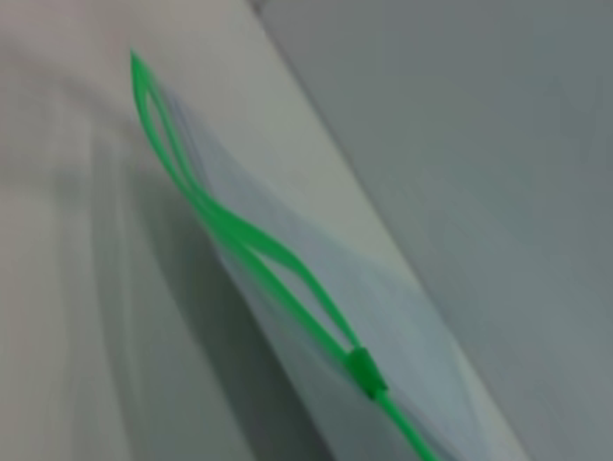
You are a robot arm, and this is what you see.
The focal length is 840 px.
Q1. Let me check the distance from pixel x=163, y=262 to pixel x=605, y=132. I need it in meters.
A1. 0.240 m

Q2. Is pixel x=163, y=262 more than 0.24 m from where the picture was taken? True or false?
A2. True

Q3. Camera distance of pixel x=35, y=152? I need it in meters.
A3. 0.367 m

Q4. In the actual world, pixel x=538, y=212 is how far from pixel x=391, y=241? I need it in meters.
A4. 0.104 m

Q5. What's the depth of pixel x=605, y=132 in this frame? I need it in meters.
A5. 0.441 m

